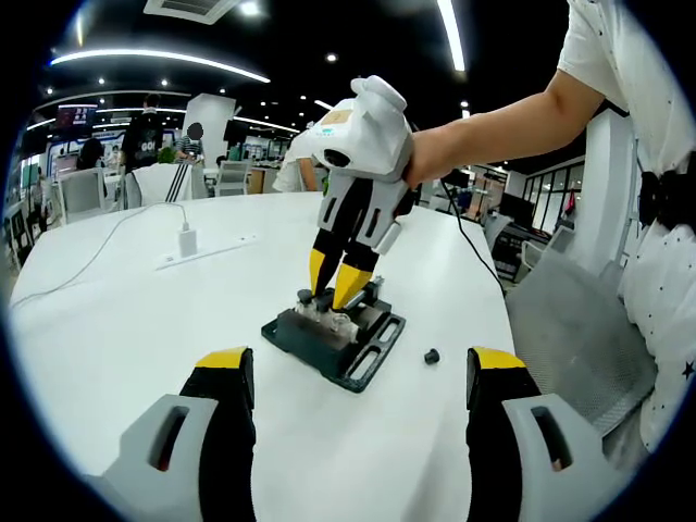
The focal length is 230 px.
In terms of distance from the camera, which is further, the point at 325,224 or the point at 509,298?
the point at 509,298

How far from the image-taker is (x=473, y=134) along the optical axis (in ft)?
0.642

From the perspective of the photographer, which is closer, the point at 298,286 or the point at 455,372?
the point at 455,372

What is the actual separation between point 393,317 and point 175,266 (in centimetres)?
39.9

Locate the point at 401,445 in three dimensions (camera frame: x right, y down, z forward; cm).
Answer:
(4.0, 16.7, 14.6)

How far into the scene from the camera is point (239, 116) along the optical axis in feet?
16.821

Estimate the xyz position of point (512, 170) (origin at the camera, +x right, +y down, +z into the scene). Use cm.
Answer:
(462.7, -248.3, 531.5)

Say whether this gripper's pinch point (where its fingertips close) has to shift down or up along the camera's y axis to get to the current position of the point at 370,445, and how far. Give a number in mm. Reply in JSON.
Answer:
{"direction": "down", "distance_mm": 104}

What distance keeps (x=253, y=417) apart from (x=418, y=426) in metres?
0.150

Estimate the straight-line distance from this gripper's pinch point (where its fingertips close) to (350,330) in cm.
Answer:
11.5

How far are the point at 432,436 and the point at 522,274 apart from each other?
3129mm

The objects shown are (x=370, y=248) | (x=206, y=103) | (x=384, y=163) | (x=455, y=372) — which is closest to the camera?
(x=384, y=163)

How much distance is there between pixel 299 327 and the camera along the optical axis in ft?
0.716

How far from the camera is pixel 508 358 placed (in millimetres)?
86

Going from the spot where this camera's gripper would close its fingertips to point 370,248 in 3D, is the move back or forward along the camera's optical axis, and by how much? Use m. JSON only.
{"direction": "forward", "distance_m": 0.091}

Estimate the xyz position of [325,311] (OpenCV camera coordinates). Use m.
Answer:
(-0.031, 0.059, 0.229)

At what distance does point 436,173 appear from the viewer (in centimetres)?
21.3

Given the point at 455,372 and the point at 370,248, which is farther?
the point at 455,372

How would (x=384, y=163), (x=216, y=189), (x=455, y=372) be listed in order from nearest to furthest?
(x=384, y=163) < (x=455, y=372) < (x=216, y=189)

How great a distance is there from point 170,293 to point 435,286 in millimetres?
503

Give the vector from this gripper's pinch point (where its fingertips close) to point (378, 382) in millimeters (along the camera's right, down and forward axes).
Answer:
(21, 79, 103)

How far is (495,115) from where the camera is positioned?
0.184 metres

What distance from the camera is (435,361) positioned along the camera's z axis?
25.0 cm

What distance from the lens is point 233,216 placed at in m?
0.698

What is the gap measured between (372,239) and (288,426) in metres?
0.183

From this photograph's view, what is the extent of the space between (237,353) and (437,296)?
406mm

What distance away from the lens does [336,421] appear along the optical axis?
16.5cm
